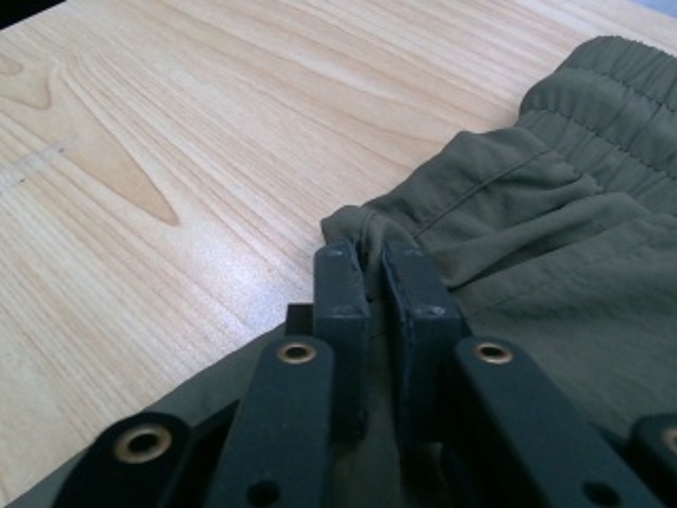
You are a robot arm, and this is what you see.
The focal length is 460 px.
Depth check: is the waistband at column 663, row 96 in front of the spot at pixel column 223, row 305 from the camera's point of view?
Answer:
nope
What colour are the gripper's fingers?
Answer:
The gripper's fingers are black.
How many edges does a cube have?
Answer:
A cube has 12 edges.
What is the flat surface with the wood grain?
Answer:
It looks like a wooden tabletop.
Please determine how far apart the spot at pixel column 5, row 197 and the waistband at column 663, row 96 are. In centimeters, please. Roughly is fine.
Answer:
20 cm
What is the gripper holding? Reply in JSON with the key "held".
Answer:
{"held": "dark green fabric garment"}
